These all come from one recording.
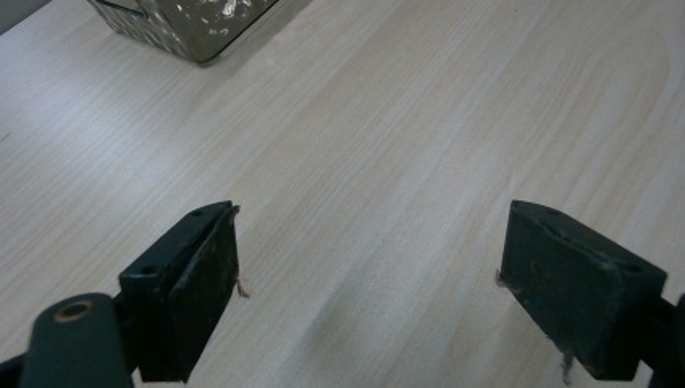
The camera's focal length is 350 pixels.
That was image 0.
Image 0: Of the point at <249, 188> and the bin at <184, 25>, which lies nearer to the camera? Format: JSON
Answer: {"answer": "point at <249, 188>"}
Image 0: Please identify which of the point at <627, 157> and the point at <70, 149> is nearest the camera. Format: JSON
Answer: {"answer": "point at <627, 157>"}
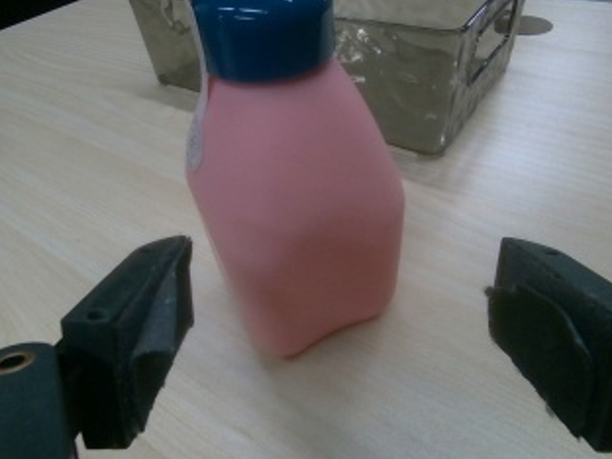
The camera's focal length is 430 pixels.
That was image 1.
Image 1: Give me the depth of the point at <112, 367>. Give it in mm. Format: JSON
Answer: {"answer_mm": 65}
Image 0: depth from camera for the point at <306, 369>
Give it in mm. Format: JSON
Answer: {"answer_mm": 122}
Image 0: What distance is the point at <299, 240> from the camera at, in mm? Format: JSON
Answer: {"answer_mm": 149}
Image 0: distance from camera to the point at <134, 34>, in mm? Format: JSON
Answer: {"answer_mm": 274}
